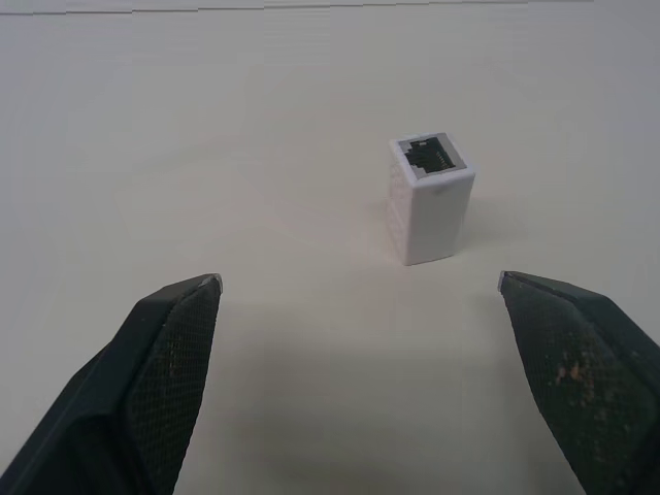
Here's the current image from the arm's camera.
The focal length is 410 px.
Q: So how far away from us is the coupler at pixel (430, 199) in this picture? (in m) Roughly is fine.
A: 0.11 m.
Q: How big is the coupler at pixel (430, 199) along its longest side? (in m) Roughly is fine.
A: 0.04 m.
